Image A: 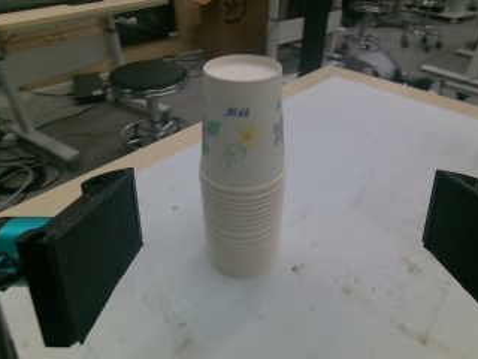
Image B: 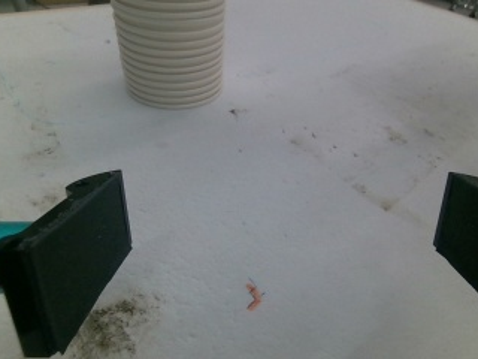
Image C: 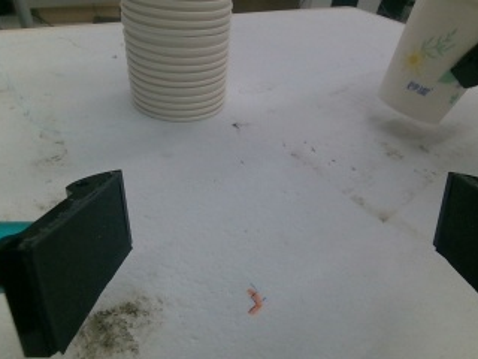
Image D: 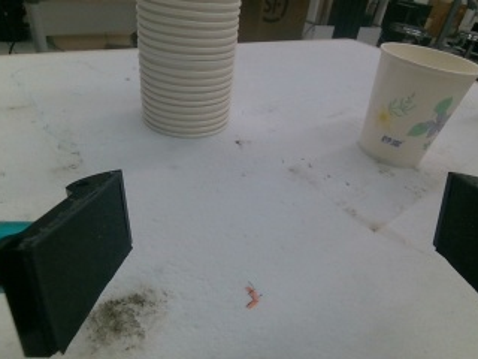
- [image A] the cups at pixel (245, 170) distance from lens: 23 centimetres
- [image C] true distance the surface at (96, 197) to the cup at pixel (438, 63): 23 centimetres
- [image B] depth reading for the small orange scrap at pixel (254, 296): 13 centimetres
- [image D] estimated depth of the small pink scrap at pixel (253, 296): 15 centimetres
